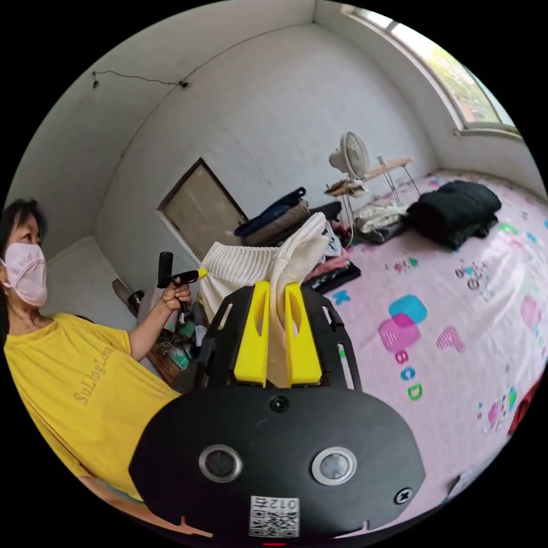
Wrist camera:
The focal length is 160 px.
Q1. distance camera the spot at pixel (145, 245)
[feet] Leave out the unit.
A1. 6.3

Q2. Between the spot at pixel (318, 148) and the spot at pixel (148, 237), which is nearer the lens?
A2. spot at pixel (318, 148)

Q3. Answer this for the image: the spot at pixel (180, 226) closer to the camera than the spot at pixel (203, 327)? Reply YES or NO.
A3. YES

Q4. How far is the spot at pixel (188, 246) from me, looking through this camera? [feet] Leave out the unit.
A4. 6.2

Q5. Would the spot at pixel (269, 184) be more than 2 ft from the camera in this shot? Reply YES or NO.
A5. YES

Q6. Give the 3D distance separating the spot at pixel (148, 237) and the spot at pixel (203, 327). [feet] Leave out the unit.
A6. 5.0

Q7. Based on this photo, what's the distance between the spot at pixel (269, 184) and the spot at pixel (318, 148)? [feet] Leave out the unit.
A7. 1.9

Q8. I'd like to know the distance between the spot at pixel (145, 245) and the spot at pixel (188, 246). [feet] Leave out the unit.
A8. 2.8

